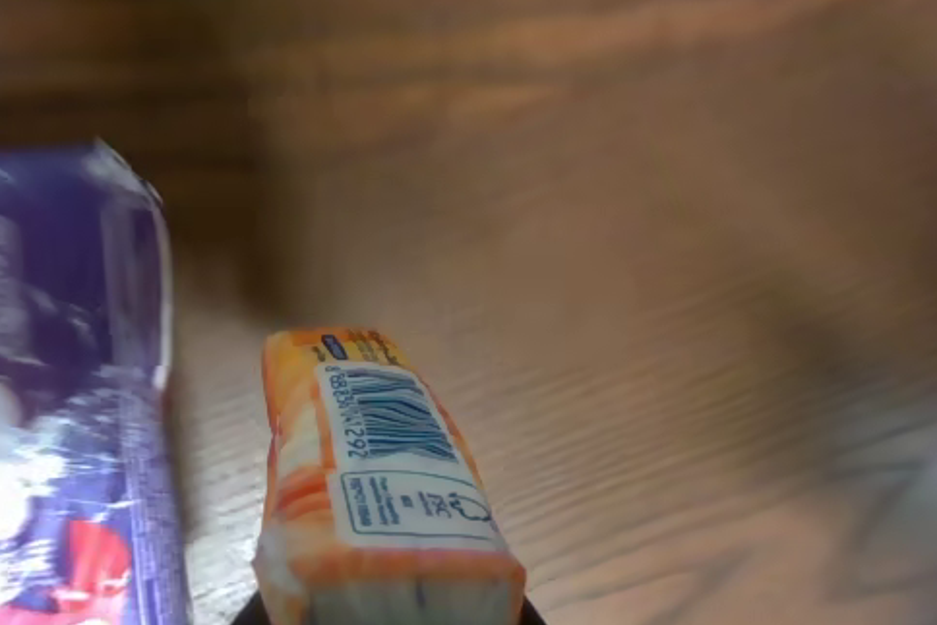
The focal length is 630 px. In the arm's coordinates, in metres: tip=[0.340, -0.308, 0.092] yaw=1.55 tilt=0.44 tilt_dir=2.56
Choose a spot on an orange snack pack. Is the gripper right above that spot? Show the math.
Orange snack pack: at (380, 478)
Spot straight below the gripper: (378, 565)
Offset right in the picture ~ -0.003 m
Offset up in the picture ~ 0.018 m
Picture right, in the arm's axes = (cos(yaw), sin(yaw)) = (cos(1.55), sin(1.55)) = (0.021, 1.000)
Picture up, in the arm's axes = (-sin(yaw), cos(yaw)) = (-1.000, 0.021)
Move = offset right * picture right + offset up * picture up = -0.003 * (0.021, 1.000) + 0.018 * (-1.000, 0.021) = (-0.018, -0.003) m
New position = tip + move = (0.340, -0.308) + (-0.018, -0.003) = (0.322, -0.311) m
Length of the move = sqrt((-0.018)**2 + (-0.003)**2) = 0.018 m
Lined up (within 0.02 m)? 0.018 < 0.02, so yes
